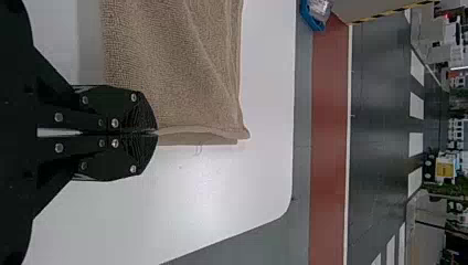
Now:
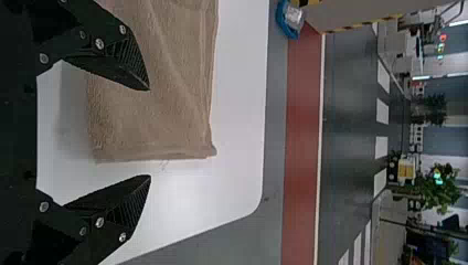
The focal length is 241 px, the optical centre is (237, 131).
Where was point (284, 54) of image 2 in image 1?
[308, 48]
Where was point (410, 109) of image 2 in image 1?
[448, 103]
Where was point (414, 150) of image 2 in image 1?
[454, 147]
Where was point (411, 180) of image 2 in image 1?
[450, 179]
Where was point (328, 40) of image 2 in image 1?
[355, 31]
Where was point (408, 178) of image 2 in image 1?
[448, 177]
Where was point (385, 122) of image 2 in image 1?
[420, 117]
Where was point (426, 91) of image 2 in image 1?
[467, 82]
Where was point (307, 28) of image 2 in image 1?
[333, 19]
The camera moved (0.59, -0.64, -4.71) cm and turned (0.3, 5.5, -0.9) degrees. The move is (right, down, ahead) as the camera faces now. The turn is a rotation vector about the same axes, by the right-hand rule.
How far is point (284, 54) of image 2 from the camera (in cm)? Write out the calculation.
In image 1: (308, 48)
Lens distortion: small
With the camera's turn undone = (308, 48) rotated by (-0.3, -5.5, 0.9) degrees = (285, 52)
Parallax in y = 52 - 54 = -2 px, too small to triangulate
Depth by eye ≈ 214.4 cm
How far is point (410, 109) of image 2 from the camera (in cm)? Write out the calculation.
In image 1: (448, 103)
Lens distortion: small
With the camera's turn undone = (448, 103) rotated by (-0.3, -5.5, 0.9) degrees = (410, 109)
Parallax in x = 410 - 410 = 0 px, too small to triangulate
Depth by eye ≈ 1238.4 cm
